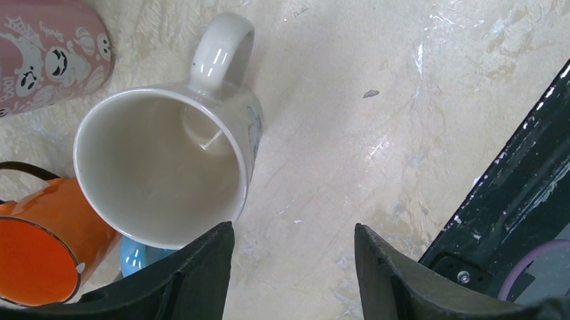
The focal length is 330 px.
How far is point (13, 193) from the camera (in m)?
0.330
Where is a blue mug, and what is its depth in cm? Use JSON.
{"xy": [139, 255], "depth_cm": 24.2}
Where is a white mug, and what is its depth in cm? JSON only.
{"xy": [166, 142], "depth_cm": 22.6}
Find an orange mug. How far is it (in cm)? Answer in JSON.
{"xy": [48, 240], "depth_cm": 26.0}
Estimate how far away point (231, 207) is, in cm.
19.0
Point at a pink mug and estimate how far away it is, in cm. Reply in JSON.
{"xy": [45, 64], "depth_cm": 20.5}
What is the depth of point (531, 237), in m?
0.350
